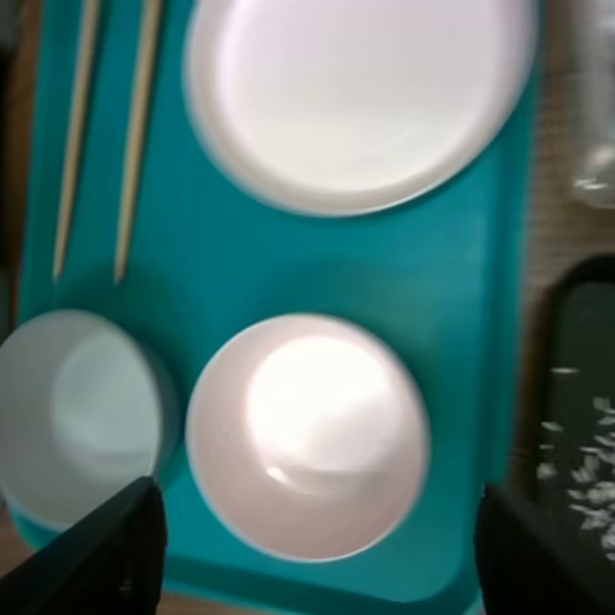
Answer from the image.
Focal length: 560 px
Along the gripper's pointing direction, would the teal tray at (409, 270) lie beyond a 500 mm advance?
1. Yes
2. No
2.
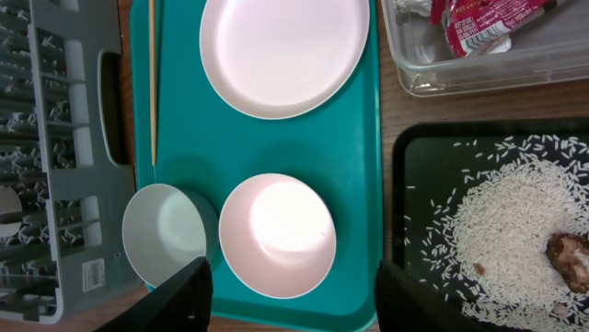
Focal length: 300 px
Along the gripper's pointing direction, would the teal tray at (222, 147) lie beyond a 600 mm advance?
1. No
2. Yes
1.
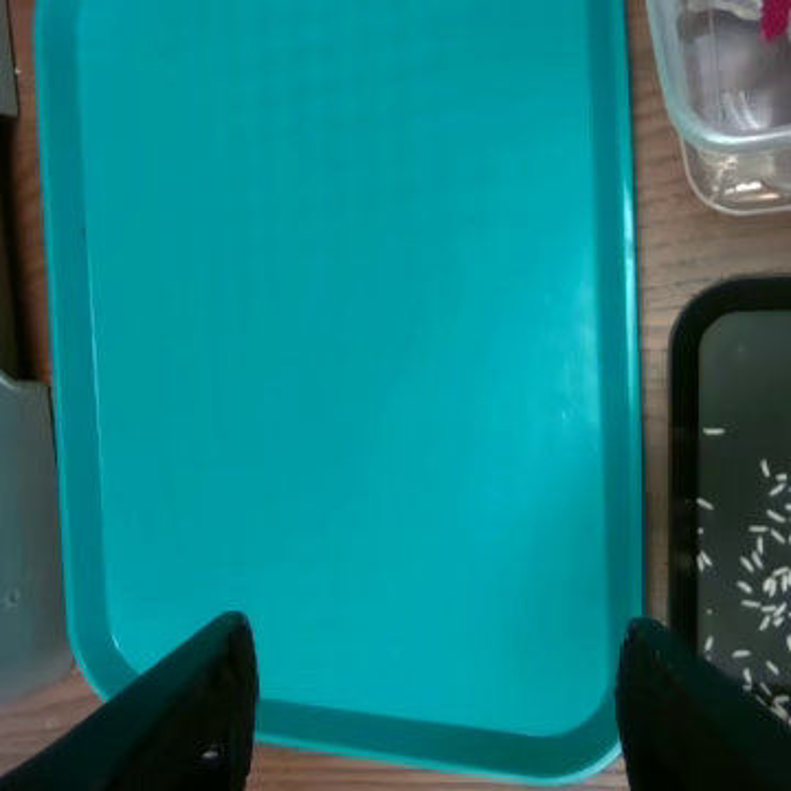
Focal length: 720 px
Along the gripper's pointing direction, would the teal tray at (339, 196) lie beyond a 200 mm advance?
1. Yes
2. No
1.
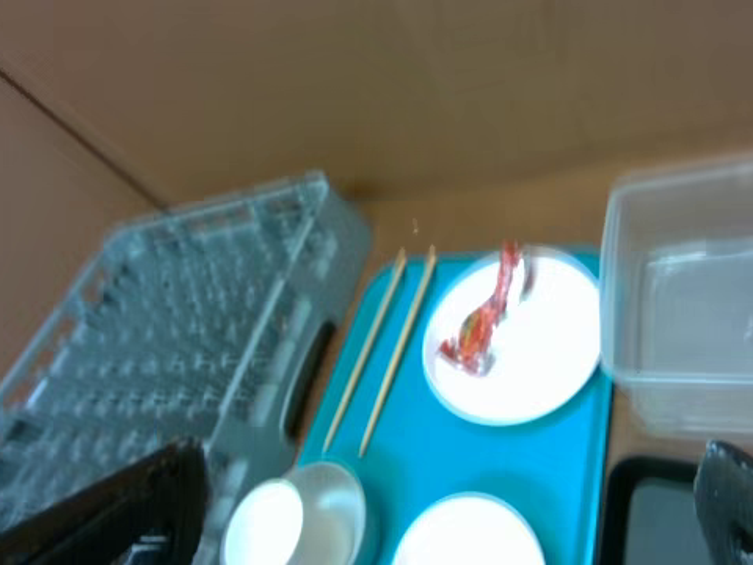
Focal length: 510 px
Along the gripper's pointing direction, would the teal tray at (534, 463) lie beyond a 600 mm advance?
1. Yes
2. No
2.
